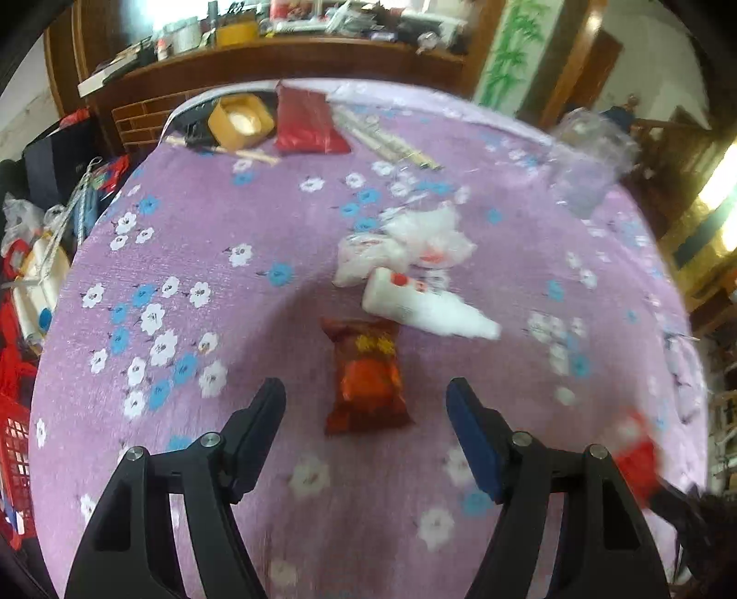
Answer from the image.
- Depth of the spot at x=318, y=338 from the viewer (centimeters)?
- 17.9 centimeters
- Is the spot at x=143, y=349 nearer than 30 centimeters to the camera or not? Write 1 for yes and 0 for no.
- 1
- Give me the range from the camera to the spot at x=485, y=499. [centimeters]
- 13.9 centimeters
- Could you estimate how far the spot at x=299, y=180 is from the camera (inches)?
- 9.8 inches
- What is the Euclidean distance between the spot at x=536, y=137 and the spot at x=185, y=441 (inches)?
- 26.3 inches
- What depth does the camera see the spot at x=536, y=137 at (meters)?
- 0.406 meters
